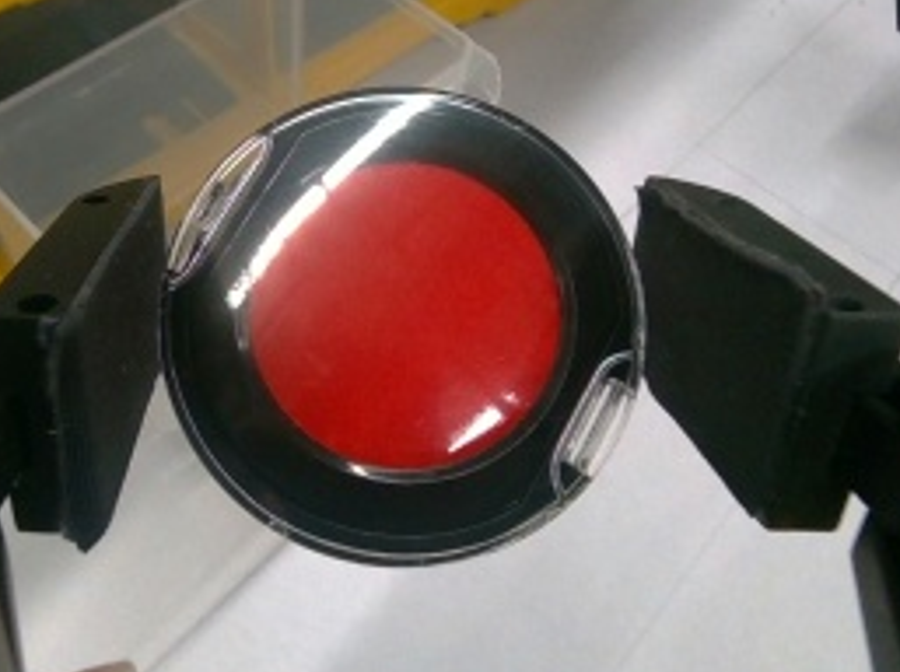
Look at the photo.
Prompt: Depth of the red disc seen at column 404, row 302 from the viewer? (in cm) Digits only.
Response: 9.0

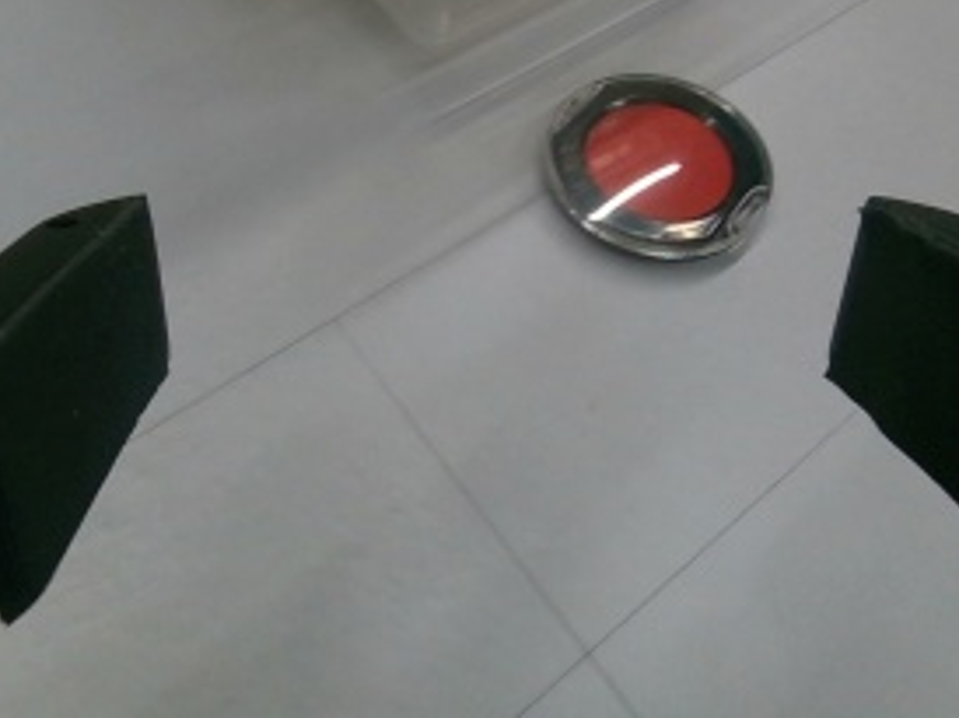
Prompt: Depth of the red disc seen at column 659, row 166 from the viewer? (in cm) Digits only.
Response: 20.5

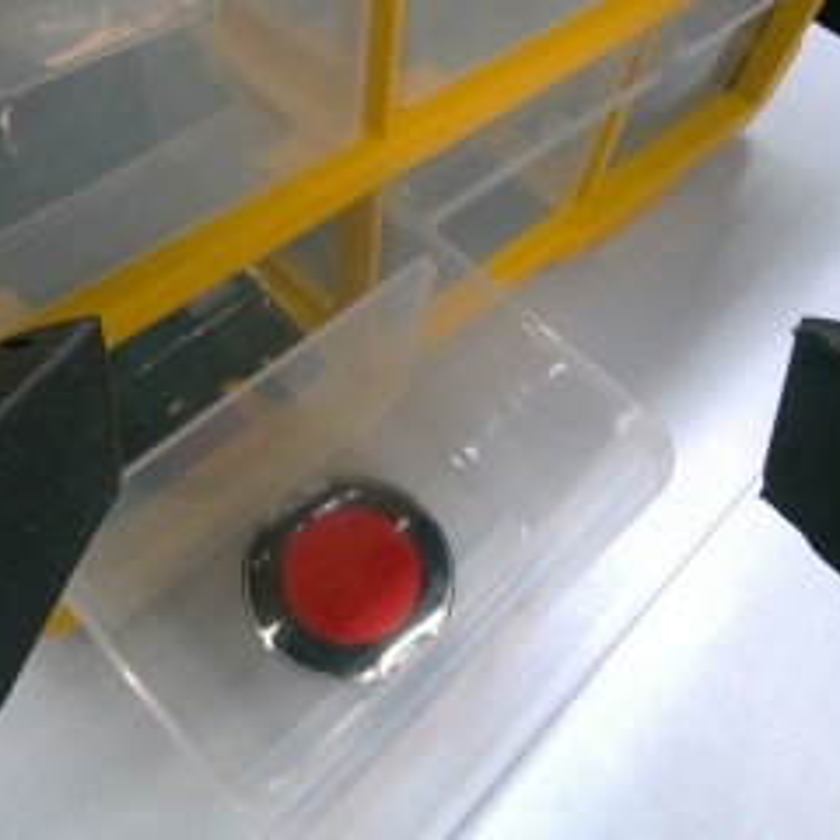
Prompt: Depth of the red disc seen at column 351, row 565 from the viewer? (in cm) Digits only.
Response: 22.1

